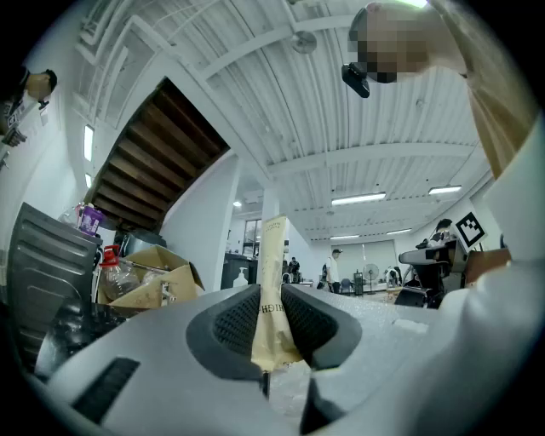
How far away from the viewer does the spot at pixel (267, 157) sit? Use feet. Leave out the unit.
7
Is the gap between the camera and the spot at pixel (322, 255) smaller than 30 feet?
Yes
the camera and the spot at pixel (167, 159) less than 3 feet apart?
No
Report the depth value at the spot at pixel (291, 140). Use feet. Leave out the unit.
6
How much more depth does the spot at pixel (316, 261) have than the spot at pixel (212, 287)? Use feet. Leave out the unit.
17
How far is the spot at pixel (236, 188) from where the picture was taken? Use feet. Leave out the unit.
6
Now find how far the spot at pixel (212, 287) is from the spot at pixel (316, 261). Use feet. Leave out the unit.
20
